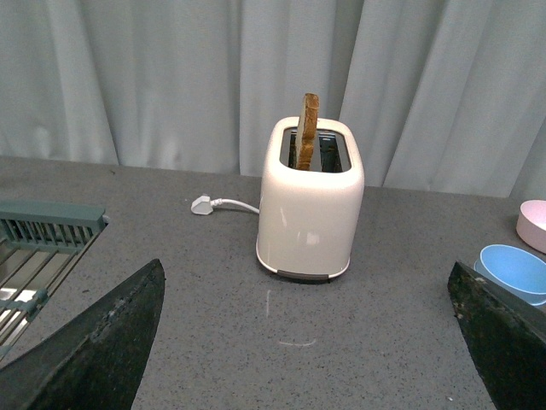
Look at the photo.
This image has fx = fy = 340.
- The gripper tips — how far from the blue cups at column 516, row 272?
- 44.8cm
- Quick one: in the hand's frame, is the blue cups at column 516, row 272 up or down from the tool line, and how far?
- 21.3cm down
